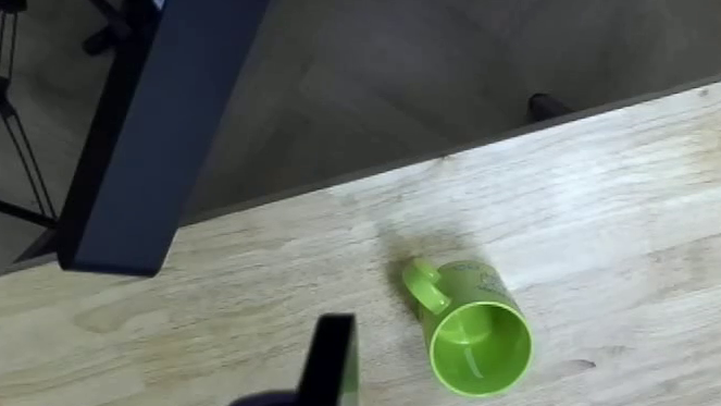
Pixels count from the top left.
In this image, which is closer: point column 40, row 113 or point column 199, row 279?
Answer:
point column 199, row 279
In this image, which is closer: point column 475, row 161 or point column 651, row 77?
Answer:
point column 475, row 161
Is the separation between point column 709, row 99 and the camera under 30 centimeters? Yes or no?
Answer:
No.
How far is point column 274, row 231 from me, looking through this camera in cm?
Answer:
69.2
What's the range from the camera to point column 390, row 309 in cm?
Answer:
71.8
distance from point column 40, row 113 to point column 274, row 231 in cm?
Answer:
80.8
